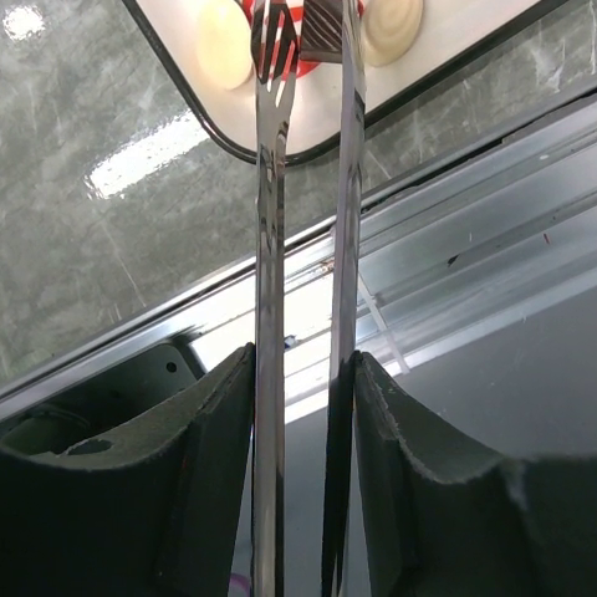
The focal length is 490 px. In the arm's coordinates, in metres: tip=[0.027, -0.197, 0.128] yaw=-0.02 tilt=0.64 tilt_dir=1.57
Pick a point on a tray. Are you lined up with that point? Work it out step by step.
Tray: pixel (459, 30)
Spot straight below the gripper: (318, 279)
Gap right in the picture ≈ 0.067 m
Gap up in the picture ≈ 0.123 m
Picture right, in the arm's axes = (cos(yaw), sin(yaw)) = (cos(-0.02), sin(-0.02)) = (1.000, -0.020)
Picture up, in the arm's axes = (-sin(yaw), cos(yaw)) = (0.020, 1.000)
Move = gap right × picture right + gap up × picture up = 0.067 × (1.000, -0.020) + 0.123 × (0.020, 1.000) = (0.069, 0.122) m
Target = tip + move = (0.027, -0.197) + (0.069, 0.122) = (0.096, -0.075) m
Length of the move = √(0.069² + 0.122²) = 0.140 m
Lined up (within 0.02 m)? 0.140 ≥ 0.02, so no
